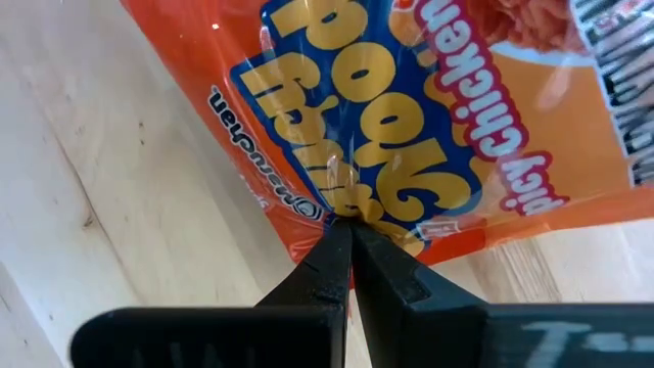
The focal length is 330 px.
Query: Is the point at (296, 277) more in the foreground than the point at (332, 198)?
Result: Yes
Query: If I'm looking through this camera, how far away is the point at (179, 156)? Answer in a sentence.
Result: From the viewpoint of this photo, the point at (179, 156) is 9.7 centimetres away.
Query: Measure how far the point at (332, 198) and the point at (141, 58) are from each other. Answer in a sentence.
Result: As the crow flies, the point at (332, 198) to the point at (141, 58) is 6.6 centimetres.
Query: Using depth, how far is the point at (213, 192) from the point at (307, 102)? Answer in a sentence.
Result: The distance separating the point at (213, 192) and the point at (307, 102) is roughly 4.0 centimetres.
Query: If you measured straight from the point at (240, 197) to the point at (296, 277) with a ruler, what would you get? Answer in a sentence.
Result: The straight-line distance between the point at (240, 197) and the point at (296, 277) is 4.1 centimetres.
